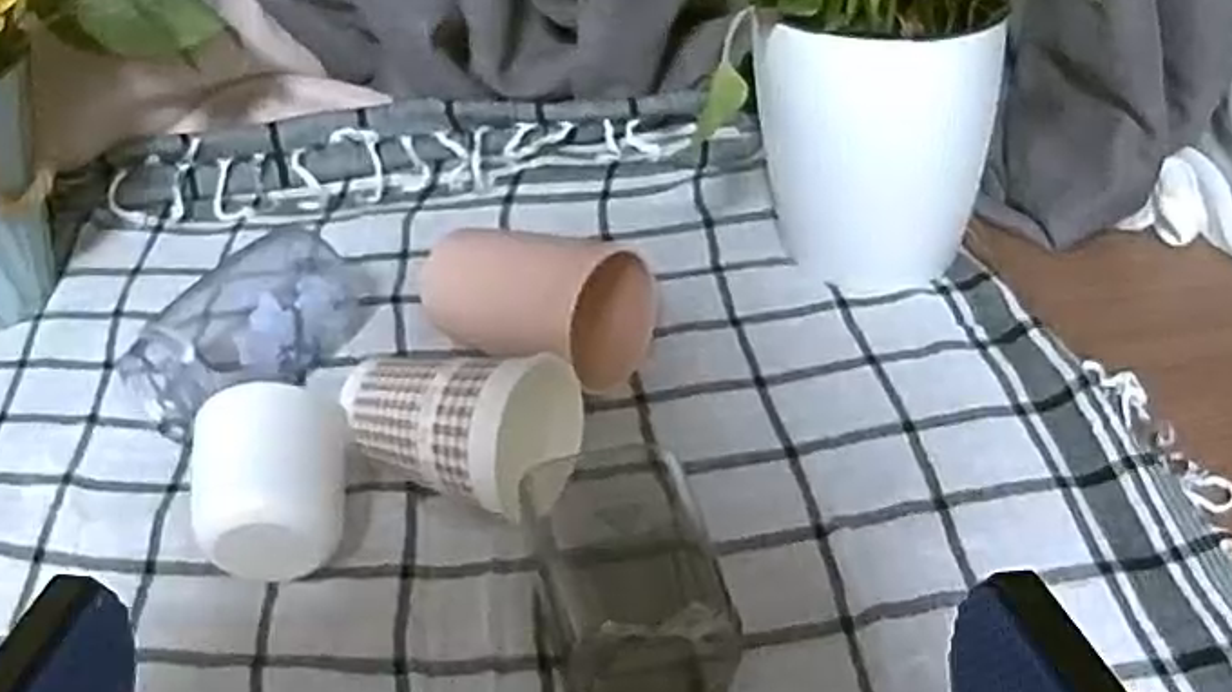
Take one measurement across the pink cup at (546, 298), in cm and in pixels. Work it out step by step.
True size ≈ 12.1 cm
Edges: (427, 256), (652, 336)
Size in pixels = √((652 - 427)² + (336 - 256)²) = 239 px
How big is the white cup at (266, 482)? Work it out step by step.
True size ≈ 8.4 cm
Edges: (261, 582), (271, 383)
Size in pixels = √((271 - 261)² + (582 - 383)²) = 199 px
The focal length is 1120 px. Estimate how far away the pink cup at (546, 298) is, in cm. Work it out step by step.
Distance = focal length × true size / size in pixels = 1120 × 12.1 / 239 = 56.7 cm
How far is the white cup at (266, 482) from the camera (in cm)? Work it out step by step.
Distance = focal length × true size / size in pixels = 1120 × 8.4 / 199 = 47.3 cm
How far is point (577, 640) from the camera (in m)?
0.359
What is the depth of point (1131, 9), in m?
0.534
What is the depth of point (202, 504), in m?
0.440
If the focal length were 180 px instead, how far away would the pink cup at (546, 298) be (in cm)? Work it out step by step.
Distance = focal length × true size / size in pixels = 180 × 12.1 / 239 = 9.1 cm
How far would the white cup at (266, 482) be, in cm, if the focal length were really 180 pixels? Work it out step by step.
Distance = focal length × true size / size in pixels = 180 × 8.4 / 199 = 7.6 cm
